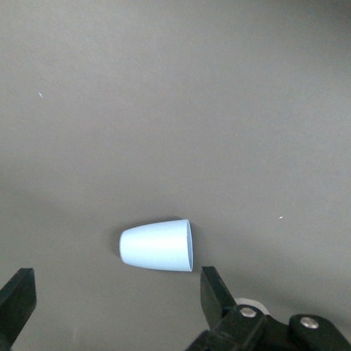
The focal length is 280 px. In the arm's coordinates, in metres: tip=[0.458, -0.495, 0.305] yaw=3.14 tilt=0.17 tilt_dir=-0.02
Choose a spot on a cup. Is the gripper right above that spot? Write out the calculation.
Cup: pixel (156, 247)
Going straight down, the gripper lands at: (162, 199)
Offset right in the picture: about -0.005 m
Offset up in the picture: about -0.061 m
Picture right, in the arm's axes = (cos(yaw), sin(yaw)) = (cos(3.14), sin(3.14)) = (-1.000, 0.002)
Picture up, in the arm's axes = (-sin(yaw), cos(yaw)) = (-0.002, -1.000)
Move = offset right * picture right + offset up * picture up = -0.005 * (-1.000, 0.002) + (-0.061) * (-0.002, -1.000) = (0.005, 0.061) m
Target = tip + move = (0.458, -0.495) + (0.005, 0.061) = (0.463, -0.434) m
Distance to move = sqrt(0.005^2 + 0.061^2) = 0.061 m
Lined up (within 0.02 m)? 0.061 >= 0.02, so no
